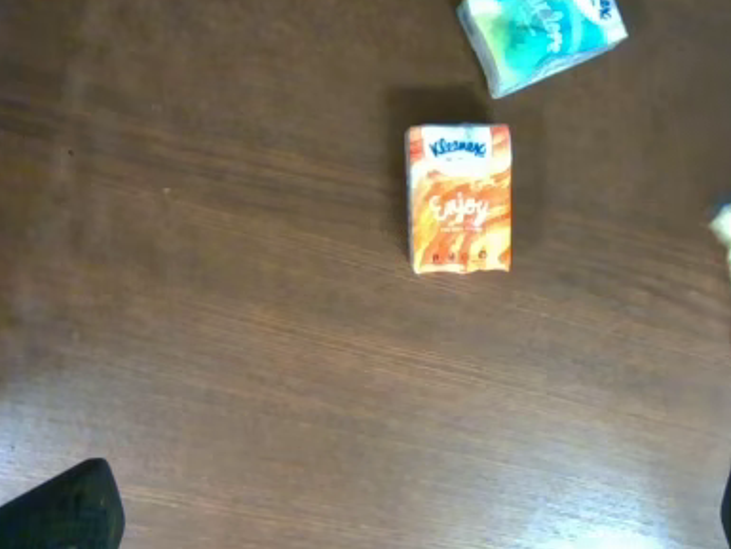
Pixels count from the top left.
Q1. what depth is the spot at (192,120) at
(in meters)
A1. 0.332 m

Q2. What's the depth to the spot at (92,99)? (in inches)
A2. 13.0 in

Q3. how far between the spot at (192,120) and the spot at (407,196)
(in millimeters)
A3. 119 mm

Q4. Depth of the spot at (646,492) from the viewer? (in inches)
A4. 13.9 in

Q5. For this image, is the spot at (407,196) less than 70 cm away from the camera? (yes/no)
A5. yes

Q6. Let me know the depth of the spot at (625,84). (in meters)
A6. 0.332 m

